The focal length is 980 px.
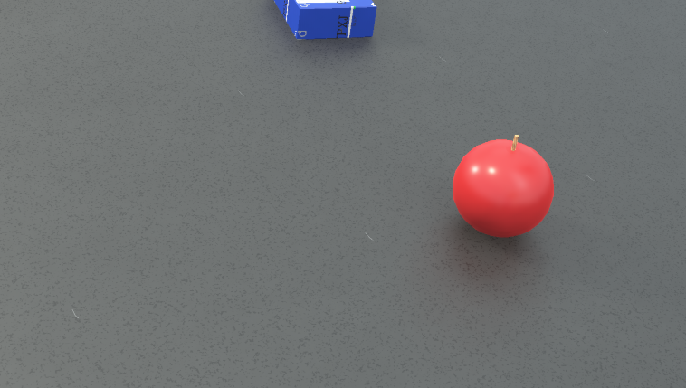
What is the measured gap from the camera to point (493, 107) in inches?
29.67

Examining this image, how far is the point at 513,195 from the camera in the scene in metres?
0.581

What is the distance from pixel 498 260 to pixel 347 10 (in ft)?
0.966

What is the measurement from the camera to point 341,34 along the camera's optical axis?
816 millimetres

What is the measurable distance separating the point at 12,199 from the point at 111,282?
98mm

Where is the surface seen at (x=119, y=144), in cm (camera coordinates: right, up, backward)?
(-14.8, 3.3, -65.0)

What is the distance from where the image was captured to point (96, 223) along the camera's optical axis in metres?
0.579

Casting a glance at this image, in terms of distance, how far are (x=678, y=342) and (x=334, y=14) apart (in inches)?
15.36

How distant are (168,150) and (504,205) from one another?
0.737 ft

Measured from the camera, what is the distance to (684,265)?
0.617m

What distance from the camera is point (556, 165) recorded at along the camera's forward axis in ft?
2.283

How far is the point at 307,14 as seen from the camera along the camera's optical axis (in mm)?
795

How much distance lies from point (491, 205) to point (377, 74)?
0.223 m

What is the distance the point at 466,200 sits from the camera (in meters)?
0.594

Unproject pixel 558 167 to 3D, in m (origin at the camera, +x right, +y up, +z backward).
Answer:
(0.152, 0.018, -0.693)

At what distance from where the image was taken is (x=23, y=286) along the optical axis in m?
0.528

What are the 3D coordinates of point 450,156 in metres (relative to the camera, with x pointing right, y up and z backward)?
(0.075, 0.027, -0.689)
